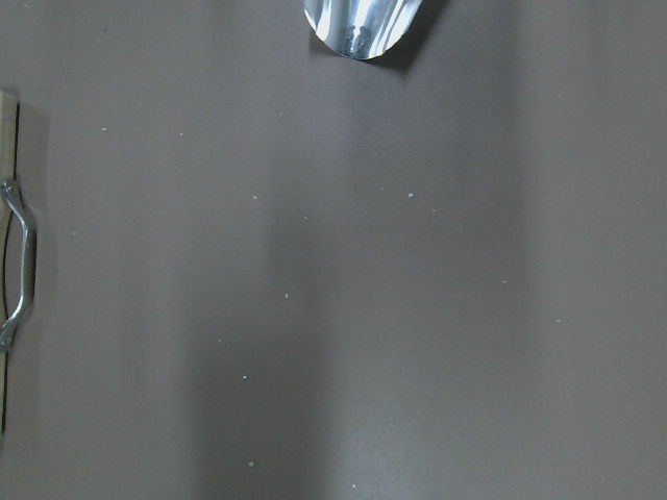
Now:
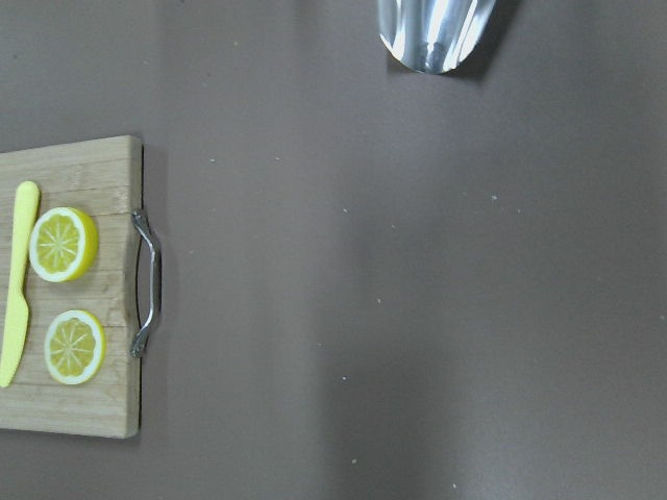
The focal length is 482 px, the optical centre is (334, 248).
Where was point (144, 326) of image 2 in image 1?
[12, 316]
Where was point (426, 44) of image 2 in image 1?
[353, 27]
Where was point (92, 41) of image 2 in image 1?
out of view
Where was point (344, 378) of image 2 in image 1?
[245, 378]
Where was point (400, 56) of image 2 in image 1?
[324, 37]
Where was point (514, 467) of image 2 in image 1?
[414, 468]
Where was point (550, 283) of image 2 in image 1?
[460, 286]
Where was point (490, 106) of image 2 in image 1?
[412, 100]
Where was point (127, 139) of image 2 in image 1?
[1, 95]
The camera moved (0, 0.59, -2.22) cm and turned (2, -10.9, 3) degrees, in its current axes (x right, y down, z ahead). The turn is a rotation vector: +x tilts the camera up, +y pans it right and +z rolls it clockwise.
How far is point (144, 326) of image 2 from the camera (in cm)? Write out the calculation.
Same point in image 1: (12, 316)
Lens distortion: small
Corrected for the turn = (12, 316) rotated by (-2, 10.9, -3) degrees = (133, 339)
Disparity in y = 339 - 326 = 13 px
Pixels from centre = 339 - 248 = 91 px
Depth = (focal length * move down - pixels from centre * move ahead) / disparity = (482 * 0.59 - 91 * (-2.22)) / 13 = (284.38 - (-202.02)) / 13 = 486.4 / 13 = 37.4 cm
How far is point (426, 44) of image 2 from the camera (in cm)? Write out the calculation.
Same point in image 1: (353, 27)
Lens distortion: small
Corrected for the turn = (353, 27) rotated by (-2, 10.9, -3) degrees = (434, 39)
Disparity in x = 434 - 426 = 8 px, too small to triangulate
Depth: about 32.8 cm
